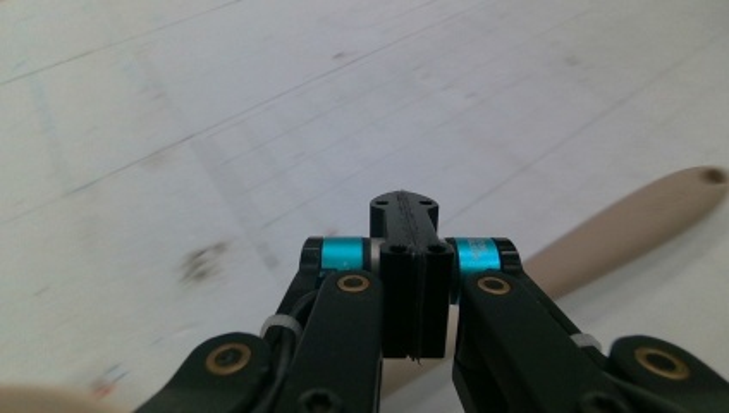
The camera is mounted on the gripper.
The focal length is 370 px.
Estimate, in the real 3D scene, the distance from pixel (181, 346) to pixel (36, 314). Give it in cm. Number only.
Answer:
6.2
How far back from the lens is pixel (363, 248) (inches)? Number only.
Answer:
3.2
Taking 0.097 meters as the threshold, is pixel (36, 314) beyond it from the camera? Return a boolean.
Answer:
true
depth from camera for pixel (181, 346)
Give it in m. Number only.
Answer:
0.135
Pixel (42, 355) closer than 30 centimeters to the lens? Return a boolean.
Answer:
true
